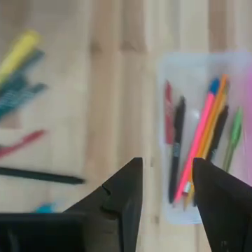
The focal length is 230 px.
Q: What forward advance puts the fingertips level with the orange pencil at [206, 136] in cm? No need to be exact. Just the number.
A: 19
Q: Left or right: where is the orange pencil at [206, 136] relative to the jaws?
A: right
